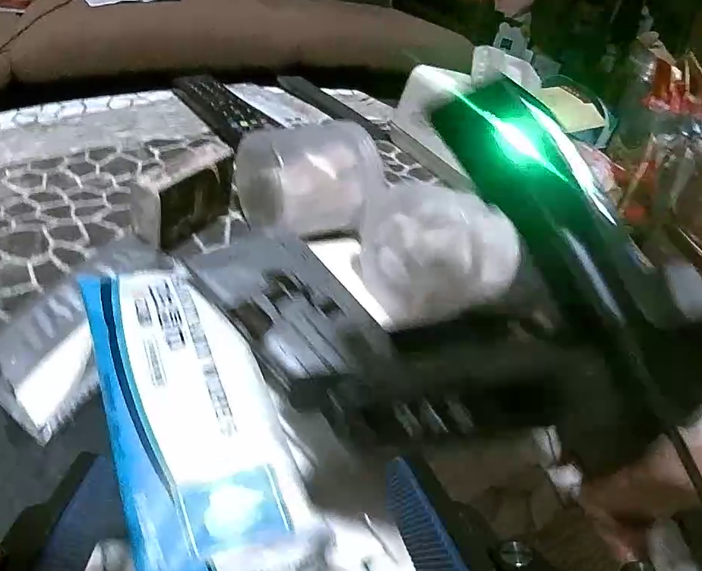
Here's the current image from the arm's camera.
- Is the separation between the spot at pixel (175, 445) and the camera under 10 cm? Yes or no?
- no
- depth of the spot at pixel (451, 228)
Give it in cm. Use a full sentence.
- Seen from the camera, the spot at pixel (451, 228) lies at a depth of 26.5 cm.
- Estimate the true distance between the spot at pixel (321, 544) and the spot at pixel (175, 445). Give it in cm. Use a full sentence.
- As the crow flies, the spot at pixel (321, 544) to the spot at pixel (175, 445) is 7.8 cm.
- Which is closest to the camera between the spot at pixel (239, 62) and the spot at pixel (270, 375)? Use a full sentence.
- Of the spot at pixel (239, 62) and the spot at pixel (270, 375), the camera is closer to the spot at pixel (270, 375).
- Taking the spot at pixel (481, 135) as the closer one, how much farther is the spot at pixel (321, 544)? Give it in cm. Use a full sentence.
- The distance from the camera to the spot at pixel (321, 544) exceeds that to the spot at pixel (481, 135) by 5.7 cm.
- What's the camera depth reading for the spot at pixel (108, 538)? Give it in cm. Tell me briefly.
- The spot at pixel (108, 538) sits 15.3 cm from the camera.
